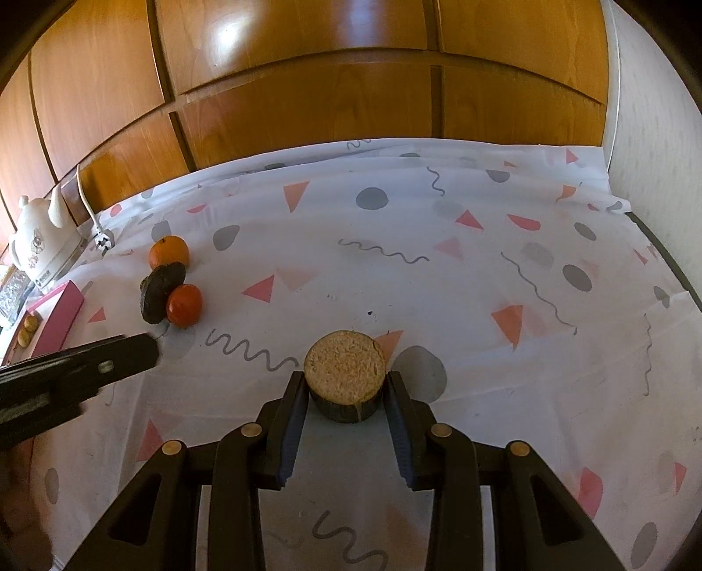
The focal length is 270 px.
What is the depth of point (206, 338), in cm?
15.7
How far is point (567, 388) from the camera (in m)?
0.10
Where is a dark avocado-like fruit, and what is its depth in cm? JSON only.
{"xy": [157, 286], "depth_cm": 15.1}
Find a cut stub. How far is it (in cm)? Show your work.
Position in the image: (345, 365)
Edge pixels: (344, 330), (344, 422)
Size in the image = 422 - 330 = 92 px
True size ≈ 4.1 cm
Distance from the camera = focal length · true size / size in the image = 270 · 4.1 / 92 = 12.0 cm
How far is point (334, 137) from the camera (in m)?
0.33
